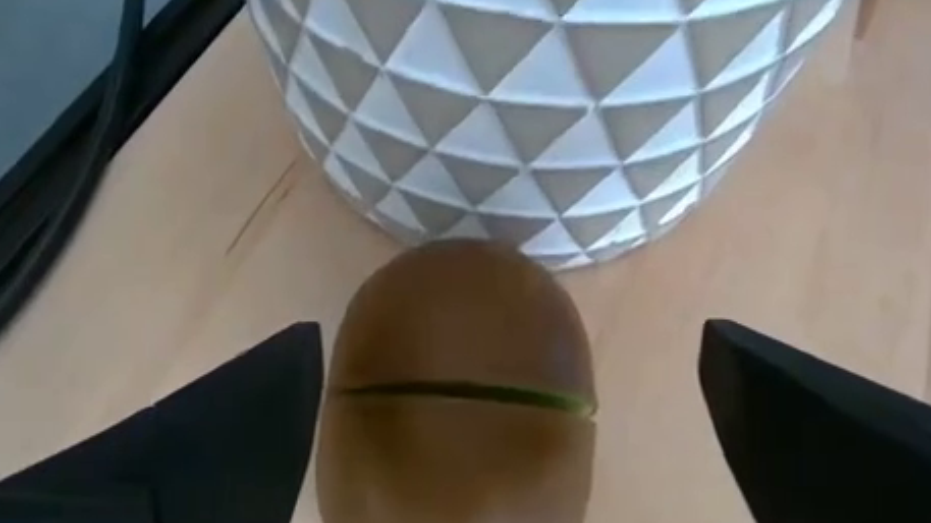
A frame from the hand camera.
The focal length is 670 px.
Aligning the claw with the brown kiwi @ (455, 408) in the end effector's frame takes 1.1 centimetres left and 0.7 centimetres down.
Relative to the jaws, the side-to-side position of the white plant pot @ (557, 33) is 0.3 centimetres right.
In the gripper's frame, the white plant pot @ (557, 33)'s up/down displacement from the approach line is 5.0 centimetres up.
